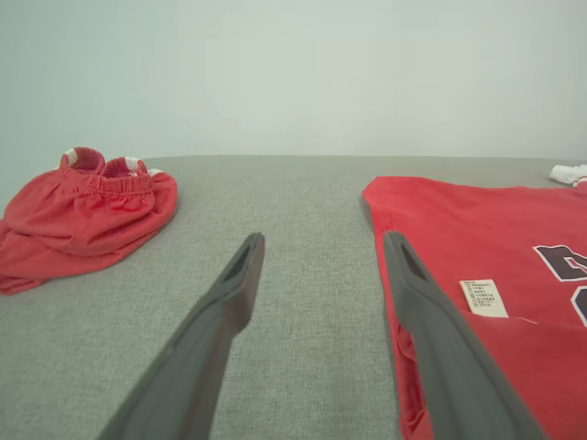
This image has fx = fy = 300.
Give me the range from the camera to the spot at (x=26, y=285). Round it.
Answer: 25 cm
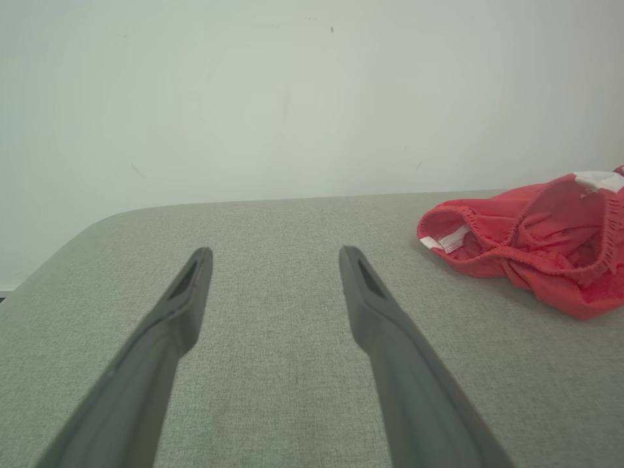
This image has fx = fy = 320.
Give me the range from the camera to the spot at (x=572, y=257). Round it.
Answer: 28 cm
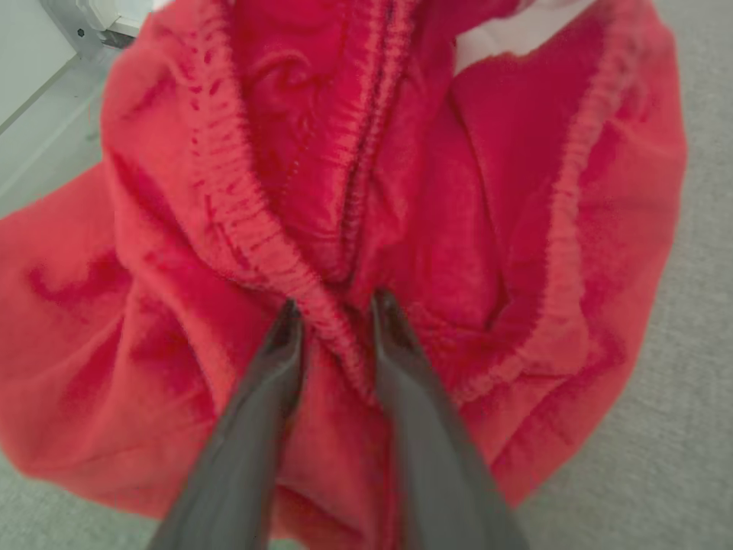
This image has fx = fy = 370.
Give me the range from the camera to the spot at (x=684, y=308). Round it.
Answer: 11 cm
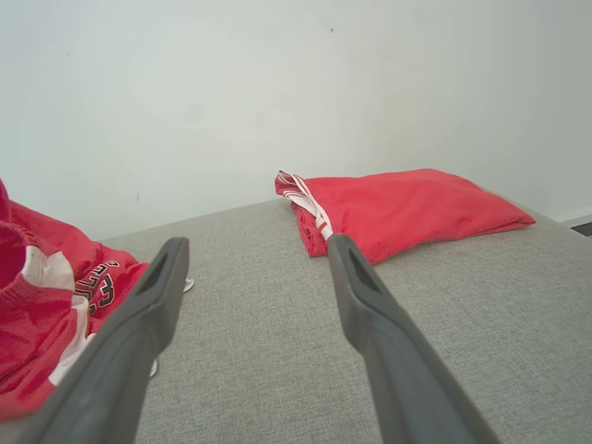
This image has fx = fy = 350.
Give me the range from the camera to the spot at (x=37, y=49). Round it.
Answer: 49 cm
